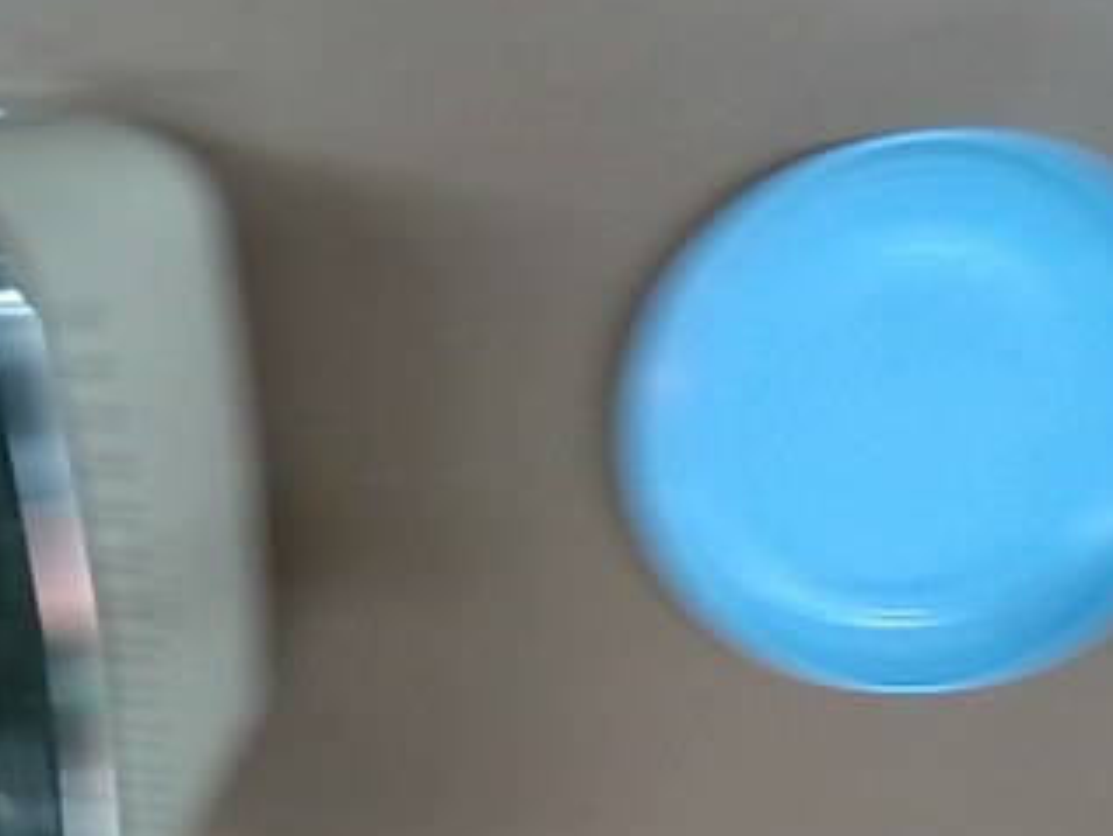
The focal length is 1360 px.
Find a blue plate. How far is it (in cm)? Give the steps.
Position in the image: (932, 411)
Edge pixels: (931, 131), (931, 690)
Size in the image = 690 - 131 = 559 px
Real size ≈ 20.0 cm
Distance from the camera = focal length · real size / size in the image = 1360 · 20.0 / 559 = 48.7 cm
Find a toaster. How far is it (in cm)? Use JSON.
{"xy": [155, 557], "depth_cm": 39.0}
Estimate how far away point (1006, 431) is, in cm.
47.8
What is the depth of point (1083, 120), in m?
0.448
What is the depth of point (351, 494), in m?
0.511
